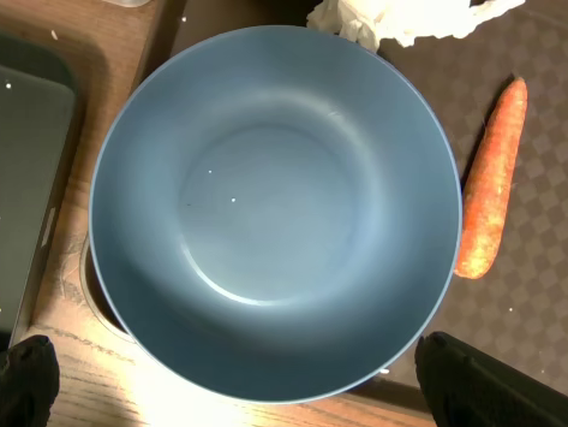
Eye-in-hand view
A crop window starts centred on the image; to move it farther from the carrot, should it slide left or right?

left

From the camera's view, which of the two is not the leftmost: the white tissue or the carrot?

the carrot

